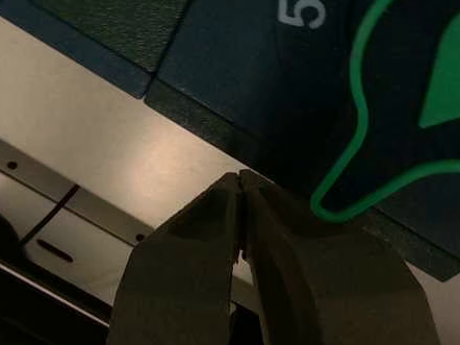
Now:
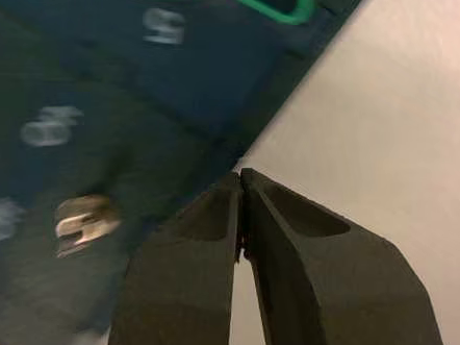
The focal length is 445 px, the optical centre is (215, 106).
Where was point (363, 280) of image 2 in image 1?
on the gripper
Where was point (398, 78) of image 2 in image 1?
out of view
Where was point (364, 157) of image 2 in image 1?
out of view
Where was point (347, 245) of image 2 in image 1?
on the gripper
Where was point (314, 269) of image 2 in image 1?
on the gripper
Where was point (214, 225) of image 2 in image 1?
on the gripper
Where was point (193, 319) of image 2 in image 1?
on the gripper
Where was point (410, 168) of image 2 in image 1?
out of view
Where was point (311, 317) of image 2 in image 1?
on the gripper
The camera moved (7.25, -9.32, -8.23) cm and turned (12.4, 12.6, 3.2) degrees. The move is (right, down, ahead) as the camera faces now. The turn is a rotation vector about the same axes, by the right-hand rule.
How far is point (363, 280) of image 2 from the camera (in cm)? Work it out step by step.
Same point in image 1: it moves with the camera, so can't triangulate
Depth by eye ≈ 7.3 cm
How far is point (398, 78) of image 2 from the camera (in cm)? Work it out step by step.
Same point in image 1: out of view, so can't triangulate
Depth by eye ≈ 22.7 cm
